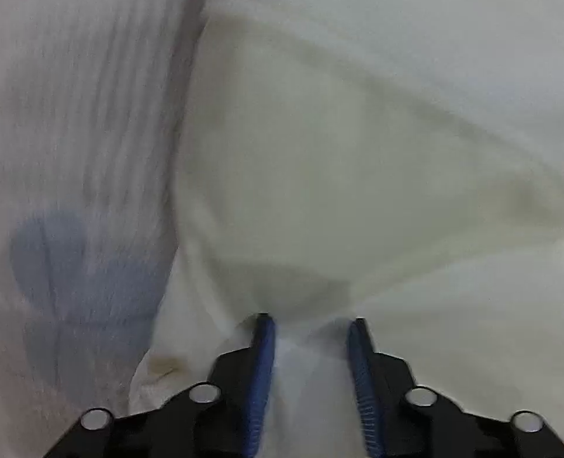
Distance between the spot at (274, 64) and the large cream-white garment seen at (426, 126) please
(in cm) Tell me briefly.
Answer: Around 6.1 cm, point to point.
